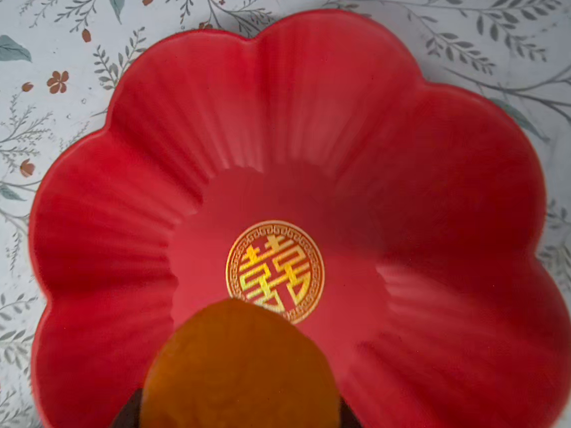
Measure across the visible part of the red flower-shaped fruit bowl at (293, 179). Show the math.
Actual size ≈ 24.8 cm
Opposite edges: (32, 209), (560, 295)
Size in the image = √((560 − 32)² + (295 − 209)²) = 535 px
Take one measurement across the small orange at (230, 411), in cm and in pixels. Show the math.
Actual size ≈ 4.2 cm
Opposite edges: (140, 411), (339, 411)
Size in the image = 339 − 140 = 199 px
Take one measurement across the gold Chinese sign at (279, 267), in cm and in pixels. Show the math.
Actual size ≈ 5.9 cm
Opposite edges: (232, 247), (323, 287)
Size in the image = √((323 − 232)² + (287 − 247)²) = 99 px
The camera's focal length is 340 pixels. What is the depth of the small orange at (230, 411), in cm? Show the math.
Distance = focal length × actual size / size in the image = 340 × 4.2 / 199 = 7.2 cm
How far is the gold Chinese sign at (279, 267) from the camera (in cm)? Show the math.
Distance = focal length × actual size / size in the image = 340 × 5.9 / 99 = 20.3 cm
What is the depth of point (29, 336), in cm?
22.0
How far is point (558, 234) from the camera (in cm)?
19.3
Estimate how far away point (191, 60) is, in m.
0.180
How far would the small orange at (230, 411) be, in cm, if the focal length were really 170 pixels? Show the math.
Distance = focal length × actual size / size in the image = 170 × 4.2 / 199 = 3.6 cm
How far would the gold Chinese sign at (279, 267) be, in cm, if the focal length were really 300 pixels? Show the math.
Distance = focal length × actual size / size in the image = 300 × 5.9 / 99 = 17.9 cm
